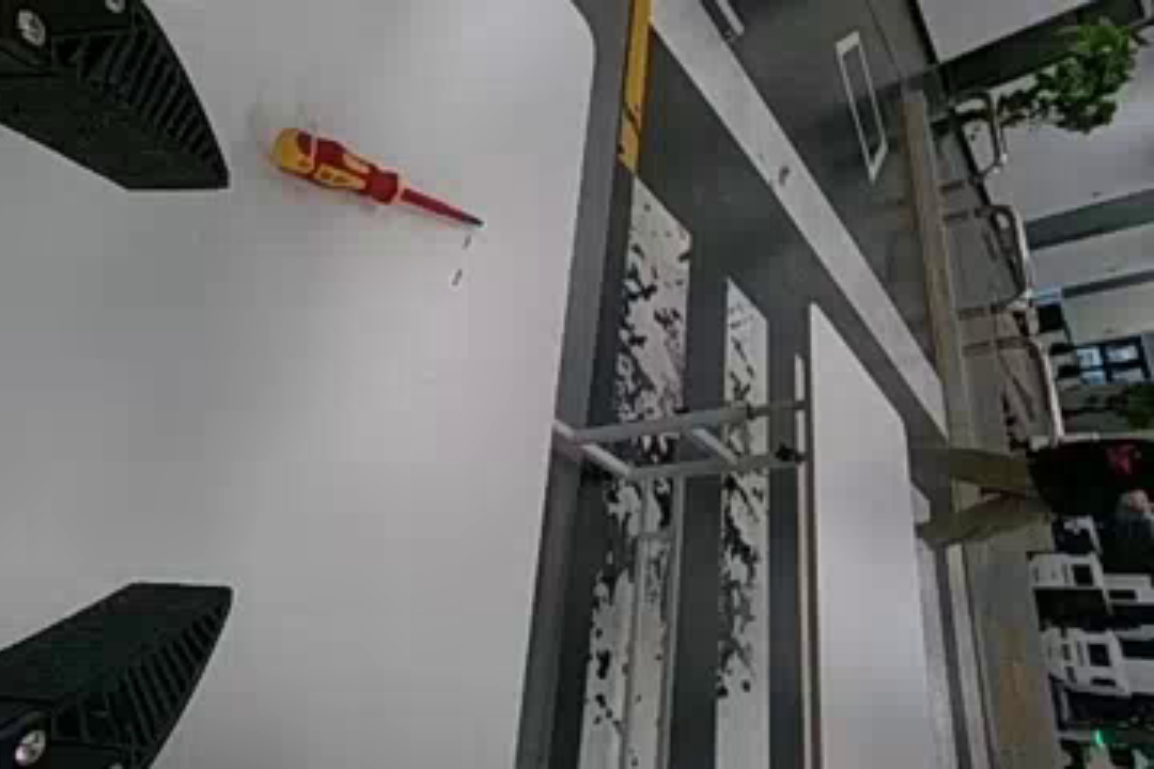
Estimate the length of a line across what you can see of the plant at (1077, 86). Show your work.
Real size ≈ 75.0 cm
Opposite edges: (1053, 64), (1112, 118)
Apparent size = sqrt((1112 - 1053)^2 + (118 - 64)^2) = 80 px
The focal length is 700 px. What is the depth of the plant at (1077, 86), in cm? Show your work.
Depth = focal length * real size / apparent size = 700 * 75.0 / 80 = 656.2 cm
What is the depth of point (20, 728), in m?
0.106
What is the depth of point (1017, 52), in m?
7.299
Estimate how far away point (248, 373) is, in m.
0.420
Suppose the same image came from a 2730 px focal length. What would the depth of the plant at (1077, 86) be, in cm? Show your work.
Depth = focal length * real size / apparent size = 2730 * 75.0 / 80 = 2559.4 cm
